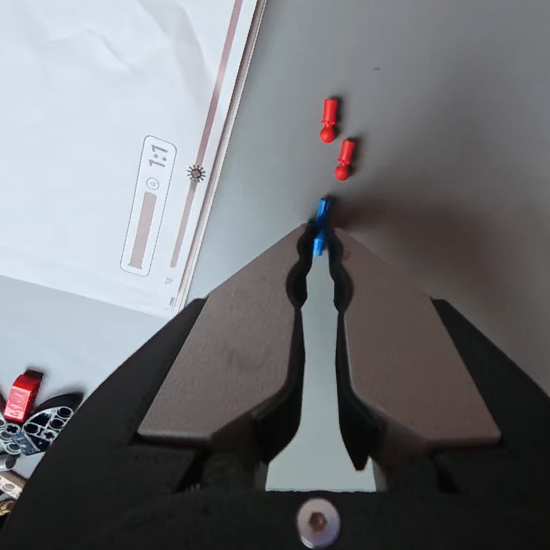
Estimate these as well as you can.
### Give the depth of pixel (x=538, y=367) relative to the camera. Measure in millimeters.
181 mm

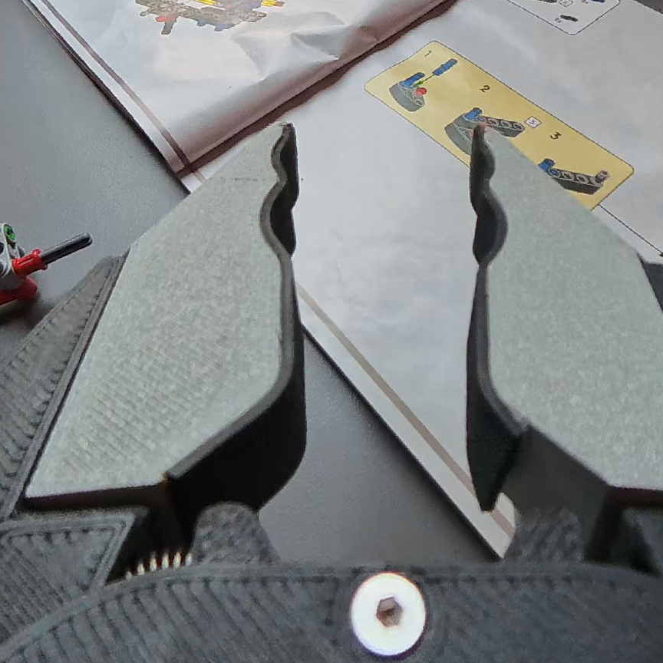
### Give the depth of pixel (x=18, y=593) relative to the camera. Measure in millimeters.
64 mm

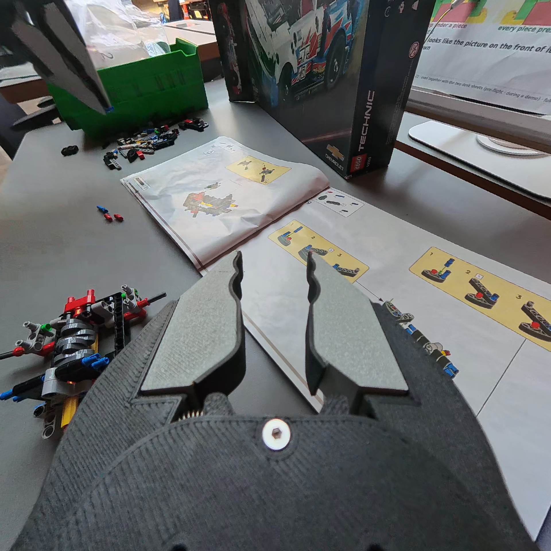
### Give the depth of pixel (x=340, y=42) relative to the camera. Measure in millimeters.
232 mm

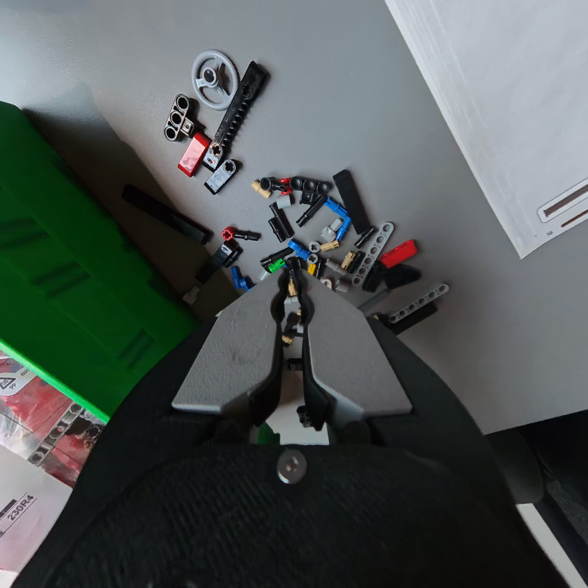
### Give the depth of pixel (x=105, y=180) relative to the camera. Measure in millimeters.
152 mm

